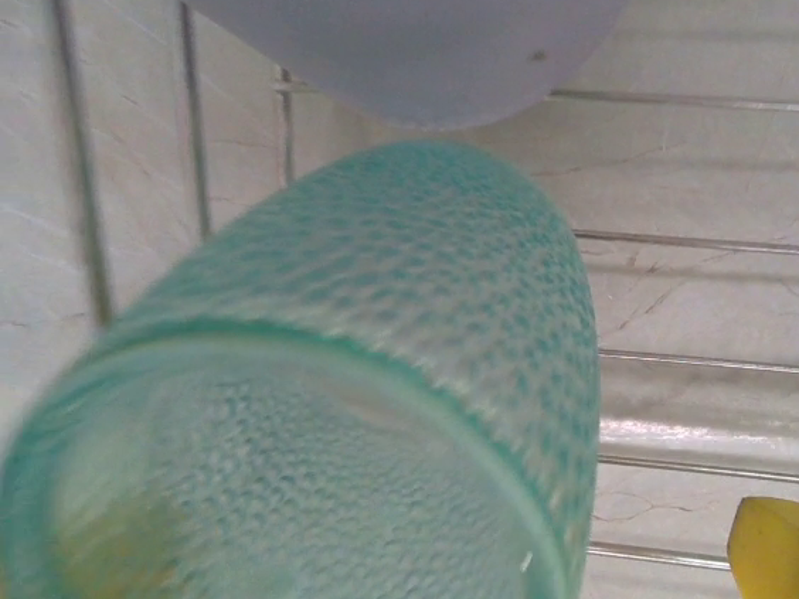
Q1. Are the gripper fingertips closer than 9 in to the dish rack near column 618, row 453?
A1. yes

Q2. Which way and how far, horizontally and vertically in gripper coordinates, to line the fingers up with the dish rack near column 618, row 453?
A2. 2.1 in right; 1.7 in down

